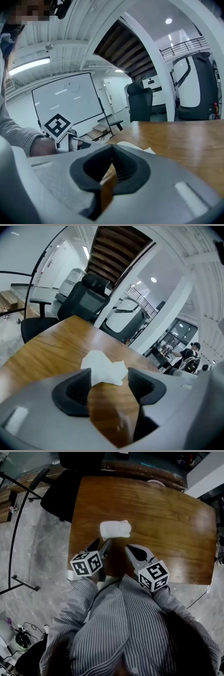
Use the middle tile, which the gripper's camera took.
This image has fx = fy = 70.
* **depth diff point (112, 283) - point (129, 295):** -3493 millimeters
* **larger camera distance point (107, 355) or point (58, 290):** point (58, 290)
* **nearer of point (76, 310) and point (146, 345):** point (76, 310)
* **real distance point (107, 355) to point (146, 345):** 1047 millimeters
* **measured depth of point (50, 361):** 126 millimeters
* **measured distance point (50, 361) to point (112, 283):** 2860 millimeters
